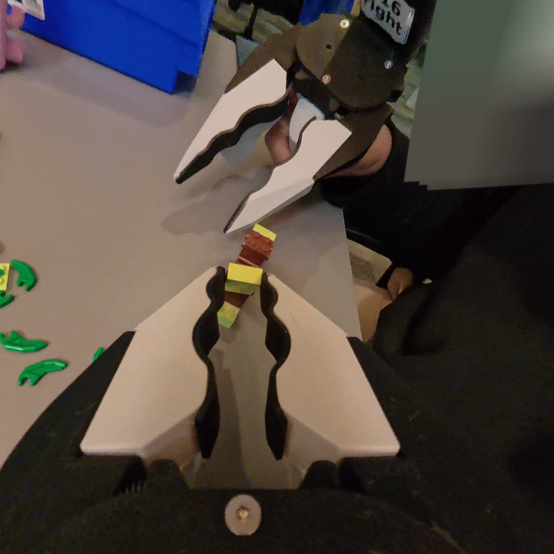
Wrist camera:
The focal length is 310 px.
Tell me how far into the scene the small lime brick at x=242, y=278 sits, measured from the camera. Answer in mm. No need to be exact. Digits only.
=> 140
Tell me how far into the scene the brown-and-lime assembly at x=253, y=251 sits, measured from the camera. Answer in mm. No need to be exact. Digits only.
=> 161
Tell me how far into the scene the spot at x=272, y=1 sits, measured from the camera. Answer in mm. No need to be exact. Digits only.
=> 1710
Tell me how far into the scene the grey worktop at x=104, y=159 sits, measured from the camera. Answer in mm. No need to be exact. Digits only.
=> 224
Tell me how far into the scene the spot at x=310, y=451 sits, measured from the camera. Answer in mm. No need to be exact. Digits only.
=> 66
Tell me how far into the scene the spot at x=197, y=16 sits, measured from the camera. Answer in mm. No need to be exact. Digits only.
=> 268
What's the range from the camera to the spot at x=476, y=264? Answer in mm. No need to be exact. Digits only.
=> 250
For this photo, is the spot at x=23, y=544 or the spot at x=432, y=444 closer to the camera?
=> spot at x=23, y=544
